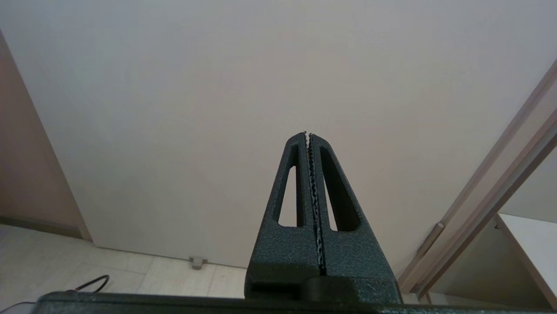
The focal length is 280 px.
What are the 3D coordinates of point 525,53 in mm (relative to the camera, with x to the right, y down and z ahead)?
(370, -159, 413)

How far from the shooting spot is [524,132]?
47.3 centimetres

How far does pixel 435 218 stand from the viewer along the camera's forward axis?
2.112ft

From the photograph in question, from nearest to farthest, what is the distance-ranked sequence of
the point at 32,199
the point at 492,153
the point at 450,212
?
the point at 492,153 < the point at 450,212 < the point at 32,199

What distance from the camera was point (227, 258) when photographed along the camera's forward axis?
82.6cm

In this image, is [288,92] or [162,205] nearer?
[288,92]

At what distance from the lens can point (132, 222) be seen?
0.761 metres

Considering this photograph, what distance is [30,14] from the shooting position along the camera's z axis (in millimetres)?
456

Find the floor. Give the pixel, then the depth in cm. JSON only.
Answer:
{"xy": [131, 270], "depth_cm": 80.6}

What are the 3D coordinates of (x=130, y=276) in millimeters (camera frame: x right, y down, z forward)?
(-425, 333, 794)

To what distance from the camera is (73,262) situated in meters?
0.802

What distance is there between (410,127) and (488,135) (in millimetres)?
142

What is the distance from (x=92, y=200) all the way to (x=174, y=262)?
29.2 cm

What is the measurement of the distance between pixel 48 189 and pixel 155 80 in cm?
54.2

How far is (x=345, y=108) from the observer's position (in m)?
0.501

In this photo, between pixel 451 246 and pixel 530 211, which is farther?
pixel 451 246

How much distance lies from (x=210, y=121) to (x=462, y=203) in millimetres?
556

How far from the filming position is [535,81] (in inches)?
17.07
